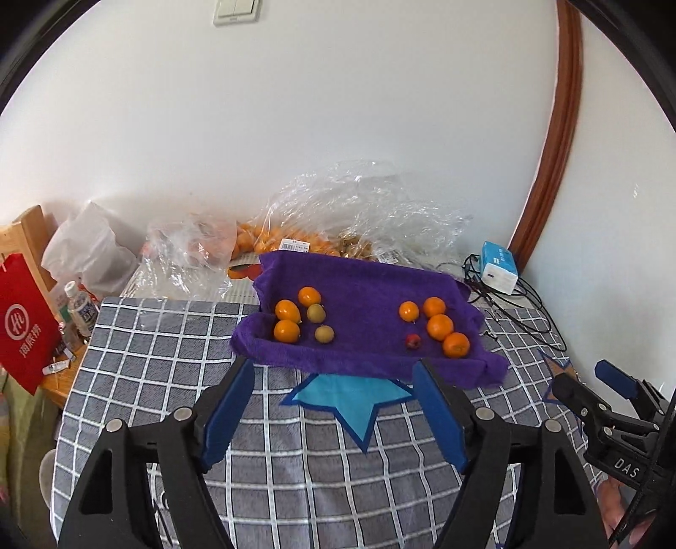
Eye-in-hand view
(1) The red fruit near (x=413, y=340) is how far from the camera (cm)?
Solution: About 35.0cm
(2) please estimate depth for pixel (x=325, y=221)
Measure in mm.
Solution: About 505mm
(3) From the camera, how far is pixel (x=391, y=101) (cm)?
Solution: About 40.8cm
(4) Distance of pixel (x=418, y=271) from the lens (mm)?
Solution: About 462mm
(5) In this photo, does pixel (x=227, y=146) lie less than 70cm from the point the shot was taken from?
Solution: Yep
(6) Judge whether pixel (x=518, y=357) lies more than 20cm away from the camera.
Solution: Yep
